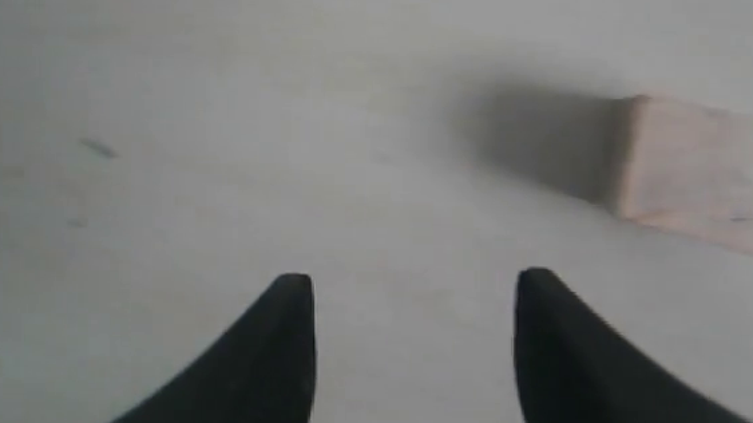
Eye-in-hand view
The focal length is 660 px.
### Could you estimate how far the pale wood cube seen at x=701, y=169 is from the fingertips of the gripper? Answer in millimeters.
112 mm

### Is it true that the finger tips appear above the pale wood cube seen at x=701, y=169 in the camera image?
no

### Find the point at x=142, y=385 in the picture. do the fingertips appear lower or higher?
higher

